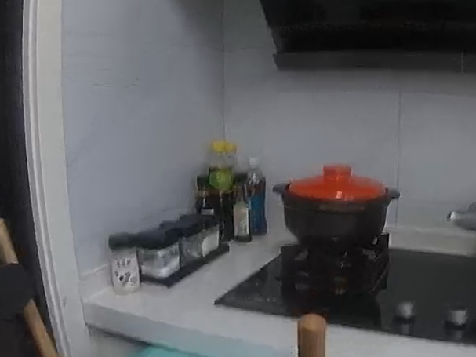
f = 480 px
Prompt: The pot at (336, 209) narrower than 30 centimetres?
a. Yes b. No
Response: a.

Prompt: Does the pot at (336, 209) have to shift right or left so it's in the horizontal middle of the photo?
a. right b. left
Response: b.

